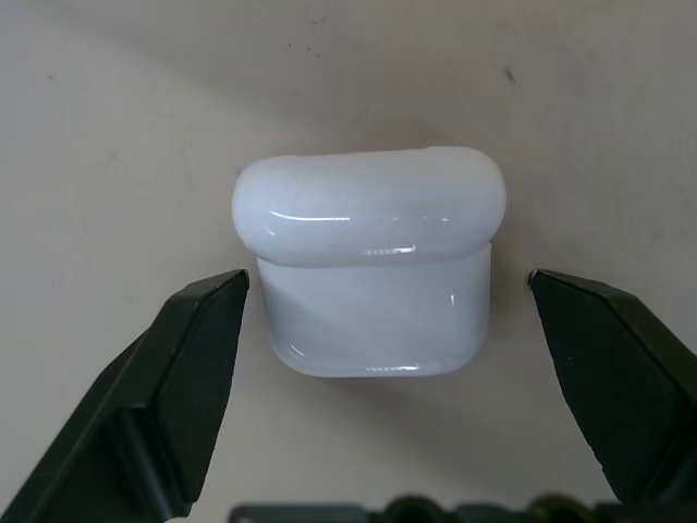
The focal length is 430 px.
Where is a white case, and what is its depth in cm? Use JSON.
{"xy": [371, 263], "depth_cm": 8.2}
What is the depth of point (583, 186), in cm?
9.5
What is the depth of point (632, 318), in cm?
7.1
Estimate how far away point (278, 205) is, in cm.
7.7
